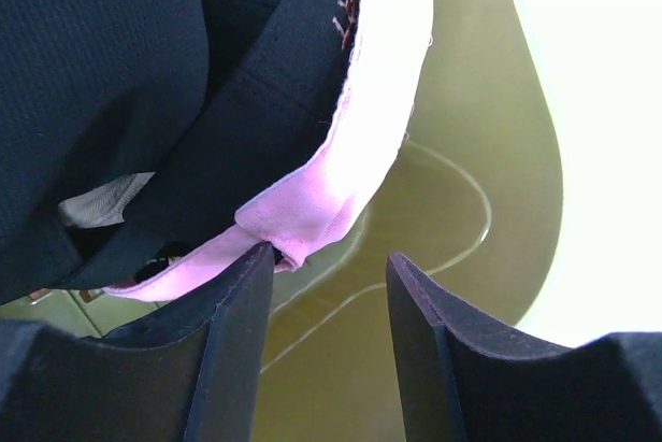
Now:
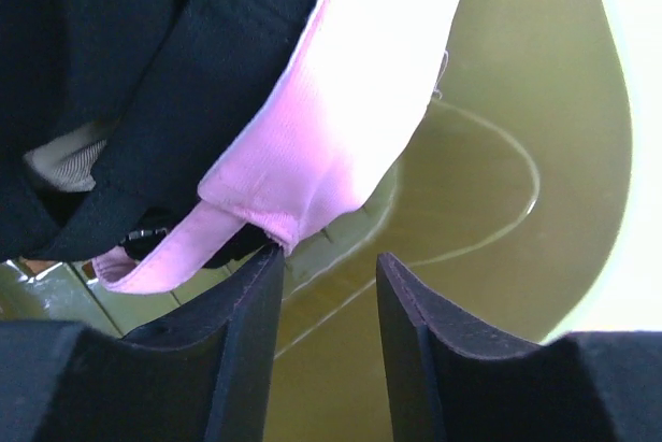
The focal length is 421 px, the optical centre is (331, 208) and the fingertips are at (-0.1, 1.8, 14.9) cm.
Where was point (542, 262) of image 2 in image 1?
[494, 282]
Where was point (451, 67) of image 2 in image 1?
[417, 113]
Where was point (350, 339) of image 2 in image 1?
[330, 353]
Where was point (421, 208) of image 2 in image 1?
[391, 233]
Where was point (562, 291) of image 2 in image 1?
[510, 307]
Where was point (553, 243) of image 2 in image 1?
[503, 265]
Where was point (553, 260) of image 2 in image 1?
[503, 280]
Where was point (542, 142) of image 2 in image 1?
[492, 177]
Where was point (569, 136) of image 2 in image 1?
[513, 172]
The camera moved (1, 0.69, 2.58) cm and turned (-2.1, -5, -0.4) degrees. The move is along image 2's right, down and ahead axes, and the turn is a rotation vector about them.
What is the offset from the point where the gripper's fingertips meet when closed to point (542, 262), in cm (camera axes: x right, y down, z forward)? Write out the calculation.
Same point in image 1: (494, 282)
Lens distortion: small
With the camera's turn undone = (494, 282) rotated by (2.1, 5, 0.4) degrees = (536, 270)
Shift in y = 270 - 262 = 8 px, too small to triangulate
Depth ≈ 17.5 cm
Right of the camera = (x - centre x) * depth / focal length = (542 - 331) * 17.5 / 421 = 8.8 cm
Down from the camera = (y - centre y) * depth / focal length = (262 - 208) * 17.5 / 421 = 2.2 cm
Offset = (right, down, depth) - fingertips = (8.8, 2.2, 17.5) - (-0.1, 1.8, 14.9) = (8.9, 0.4, 2.6) cm
Between the fingers? no
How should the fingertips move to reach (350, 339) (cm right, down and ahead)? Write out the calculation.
Same point in image 1: (330, 353)
Lens distortion: small
With the camera's turn undone = (330, 353) rotated by (2.1, 5, 0.4) degrees = (366, 337)
Shift in x = 366 - 350 = 16 px
Pixels from centre = 366 - 331 = 35 px
Depth = (focal length * move right - pixels from centre * move ahead) / shift = (421 * 1 - 35 * 2.58) / 16 = (421 - 90.3) / 16 = 330.7 / 16 = 20.7 cm
Right of the camera = (x - centre x) * depth / focal length = (350 - 331) * 20.7 / 421 = 0.9 cm
Down from the camera = (y - centre y) * depth / focal length = (339 - 208) * 20.7 / 421 = 6.4 cm
Offset = (right, down, depth) - fingertips = (0.9, 6.4, 20.7) - (-0.1, 1.8, 14.9) = (1.0, 4.6, 5.8) cm
Between the fingers? no
